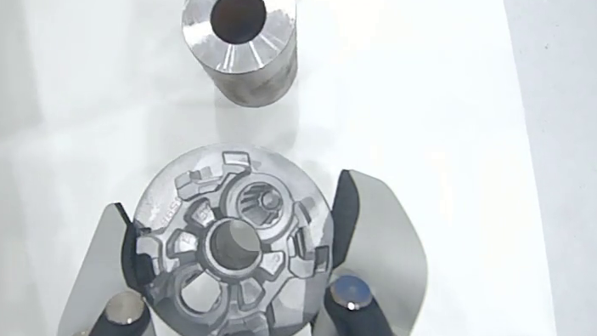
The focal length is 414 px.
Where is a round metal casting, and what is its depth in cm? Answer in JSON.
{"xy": [229, 264], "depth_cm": 10.8}
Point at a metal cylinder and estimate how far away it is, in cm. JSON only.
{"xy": [240, 35], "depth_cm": 13.6}
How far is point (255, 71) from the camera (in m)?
0.13
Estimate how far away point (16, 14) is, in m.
0.20
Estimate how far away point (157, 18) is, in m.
0.19
